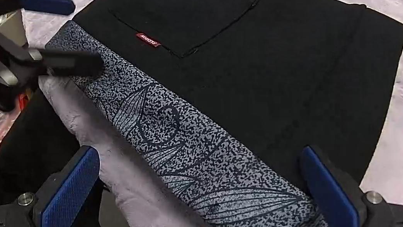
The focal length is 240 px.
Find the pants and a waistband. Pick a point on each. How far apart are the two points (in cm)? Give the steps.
Pants: at (281, 56), depth ≈ 15.2 cm
Waistband: at (204, 152), depth ≈ 12.3 cm
Offset in the image plane ≈ 7.6 cm
Depth offset = 15.2 − 12.3 = 2.9 cm
Distance = √(offset in the image plane² + depth offset²) = √(7.6² + 2.9²) = 8.1 cm
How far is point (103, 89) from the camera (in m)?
0.160
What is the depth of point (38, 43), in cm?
30.3
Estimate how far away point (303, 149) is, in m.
0.107
